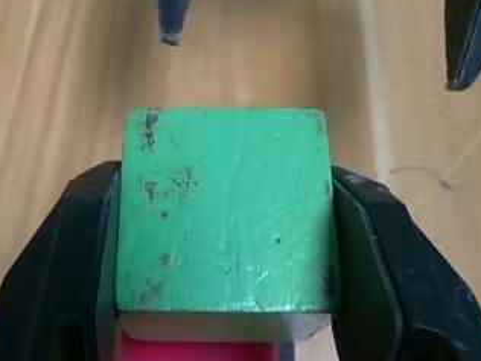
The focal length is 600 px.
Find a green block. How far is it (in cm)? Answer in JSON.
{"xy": [229, 250], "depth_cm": 10.4}
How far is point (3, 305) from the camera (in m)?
0.080
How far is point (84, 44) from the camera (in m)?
0.251
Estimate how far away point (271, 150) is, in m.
0.112
